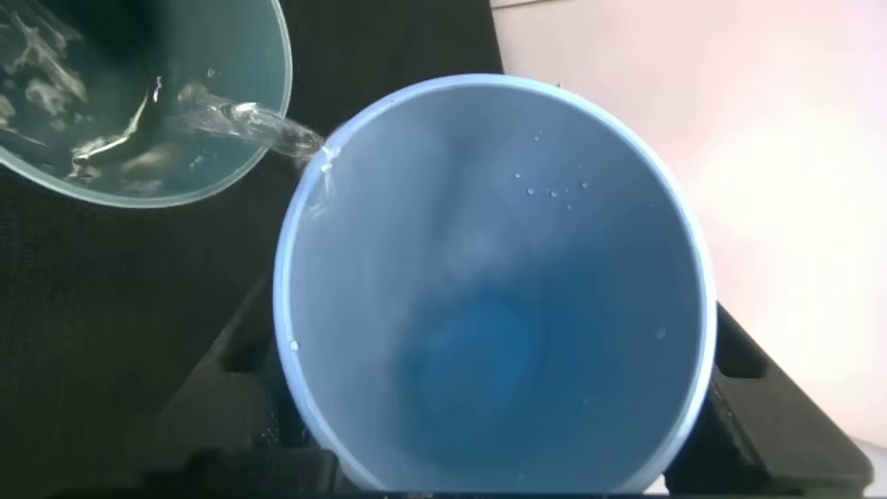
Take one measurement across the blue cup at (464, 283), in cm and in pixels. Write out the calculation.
Real size ≈ 7.2 cm
Edge pixels: (273, 283), (710, 283)
Apparent size = 710 - 273 = 437 px
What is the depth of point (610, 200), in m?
0.092
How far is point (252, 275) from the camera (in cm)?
23.8
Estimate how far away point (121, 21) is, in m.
0.160
